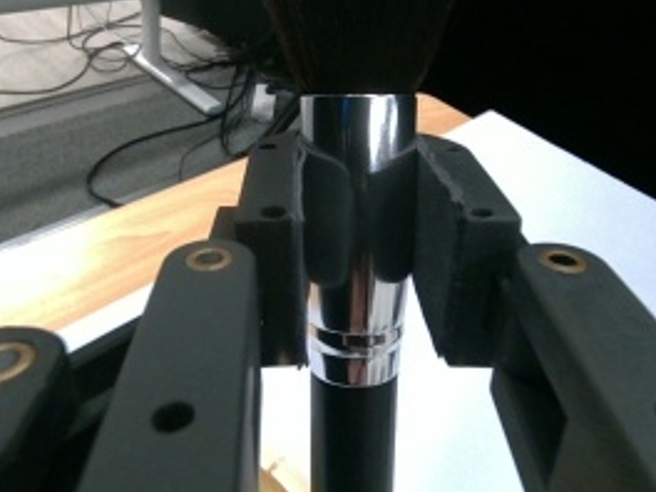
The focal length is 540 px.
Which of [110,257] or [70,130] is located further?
[70,130]

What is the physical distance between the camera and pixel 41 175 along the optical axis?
138.4 cm

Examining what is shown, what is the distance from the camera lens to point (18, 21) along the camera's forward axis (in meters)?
2.017

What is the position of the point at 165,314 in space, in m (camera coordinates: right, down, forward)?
(-0.020, 0.009, 0.067)

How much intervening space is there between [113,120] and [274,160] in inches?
67.22

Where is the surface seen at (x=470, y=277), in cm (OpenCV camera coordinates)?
(2.3, 0.5, 8.6)

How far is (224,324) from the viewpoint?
0.066 metres

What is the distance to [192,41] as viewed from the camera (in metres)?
2.177

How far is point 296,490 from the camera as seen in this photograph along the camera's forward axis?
178mm

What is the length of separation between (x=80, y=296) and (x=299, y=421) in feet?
0.567

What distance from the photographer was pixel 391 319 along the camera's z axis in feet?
0.353

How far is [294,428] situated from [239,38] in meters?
1.869

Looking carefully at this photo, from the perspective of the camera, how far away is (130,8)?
228.5cm

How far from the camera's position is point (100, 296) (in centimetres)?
36.6

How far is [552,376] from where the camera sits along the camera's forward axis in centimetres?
6.8

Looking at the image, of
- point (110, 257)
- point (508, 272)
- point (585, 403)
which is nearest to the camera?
point (585, 403)

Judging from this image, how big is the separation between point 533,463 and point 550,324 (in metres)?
0.021

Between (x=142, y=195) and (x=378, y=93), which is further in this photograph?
(x=142, y=195)

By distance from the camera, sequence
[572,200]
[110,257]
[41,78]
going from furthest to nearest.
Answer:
[41,78] > [572,200] > [110,257]

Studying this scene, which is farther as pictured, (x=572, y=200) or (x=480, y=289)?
(x=572, y=200)

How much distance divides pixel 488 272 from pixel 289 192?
0.115 feet

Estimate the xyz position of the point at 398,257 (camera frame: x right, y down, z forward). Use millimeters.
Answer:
(14, 2, 105)

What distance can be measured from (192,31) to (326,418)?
2.403 metres
